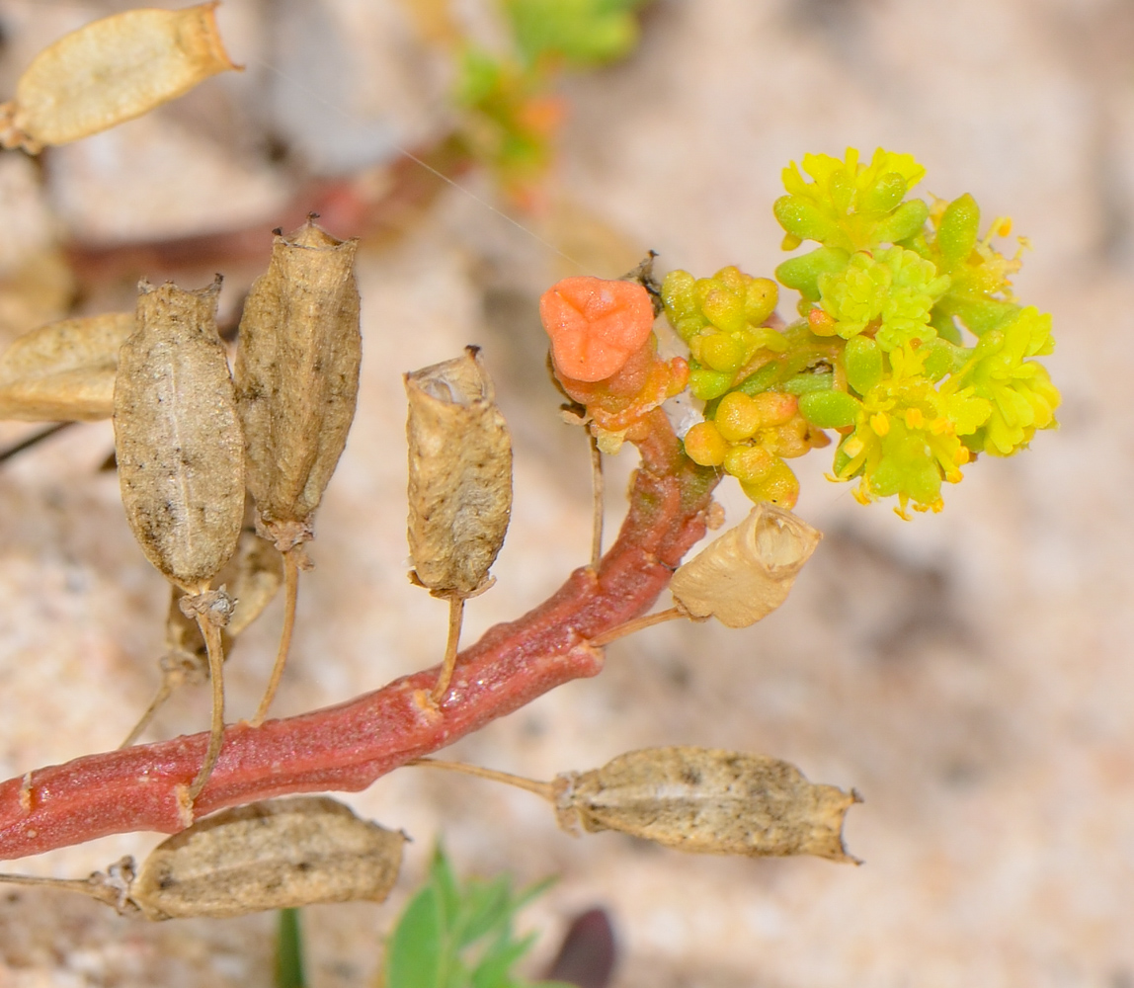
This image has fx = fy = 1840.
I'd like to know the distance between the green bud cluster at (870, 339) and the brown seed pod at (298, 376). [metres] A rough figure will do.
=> 0.02
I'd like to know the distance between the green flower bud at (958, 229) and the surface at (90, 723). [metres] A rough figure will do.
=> 0.05
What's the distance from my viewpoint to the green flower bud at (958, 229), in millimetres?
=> 73
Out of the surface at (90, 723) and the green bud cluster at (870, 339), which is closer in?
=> green bud cluster at (870, 339)
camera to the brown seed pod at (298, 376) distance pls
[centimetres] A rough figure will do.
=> 7
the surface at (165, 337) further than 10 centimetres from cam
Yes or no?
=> No.
